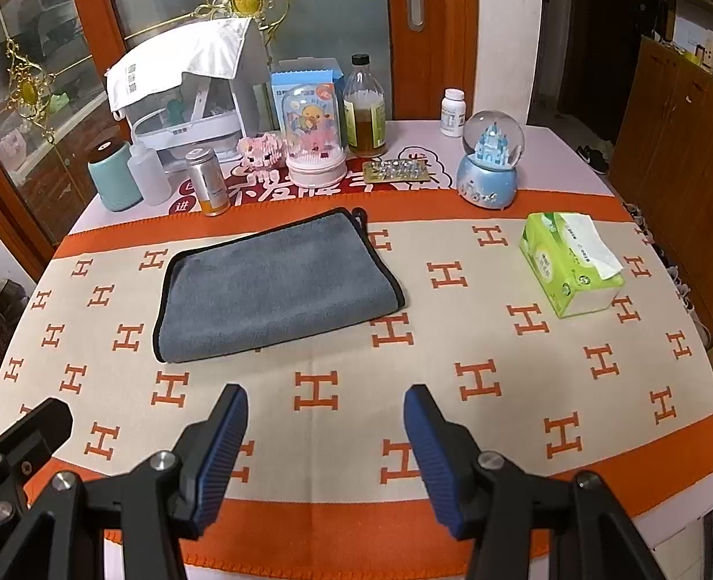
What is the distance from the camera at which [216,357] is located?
1.259ft

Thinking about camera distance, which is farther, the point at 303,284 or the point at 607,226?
the point at 607,226

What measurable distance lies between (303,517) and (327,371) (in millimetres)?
156

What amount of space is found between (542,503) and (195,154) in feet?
1.893

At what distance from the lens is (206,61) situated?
1.557 ft

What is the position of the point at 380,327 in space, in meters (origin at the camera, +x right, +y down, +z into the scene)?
(0.028, 0.043, 0.405)

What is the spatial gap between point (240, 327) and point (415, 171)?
40.6 centimetres

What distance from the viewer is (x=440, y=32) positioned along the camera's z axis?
0.611 m

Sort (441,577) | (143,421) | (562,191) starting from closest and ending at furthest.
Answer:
(441,577) → (143,421) → (562,191)

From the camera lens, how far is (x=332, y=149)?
576 millimetres

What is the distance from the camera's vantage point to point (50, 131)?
67.0 centimetres

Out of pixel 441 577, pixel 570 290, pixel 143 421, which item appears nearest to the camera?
pixel 441 577

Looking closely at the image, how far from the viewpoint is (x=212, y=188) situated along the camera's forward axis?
0.519 m

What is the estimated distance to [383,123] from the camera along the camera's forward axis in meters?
0.598

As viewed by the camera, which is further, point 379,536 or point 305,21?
point 305,21

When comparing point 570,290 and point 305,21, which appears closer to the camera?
point 570,290

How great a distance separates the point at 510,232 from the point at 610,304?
7.43 inches

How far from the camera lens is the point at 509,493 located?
0.227 ft

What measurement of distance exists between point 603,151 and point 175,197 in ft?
9.608

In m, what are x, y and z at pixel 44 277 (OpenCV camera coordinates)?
(-0.609, -0.030, 0.494)

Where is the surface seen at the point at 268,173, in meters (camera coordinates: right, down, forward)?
(-0.158, -0.213, 0.606)

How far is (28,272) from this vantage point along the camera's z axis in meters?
0.989

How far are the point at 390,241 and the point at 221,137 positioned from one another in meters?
0.412
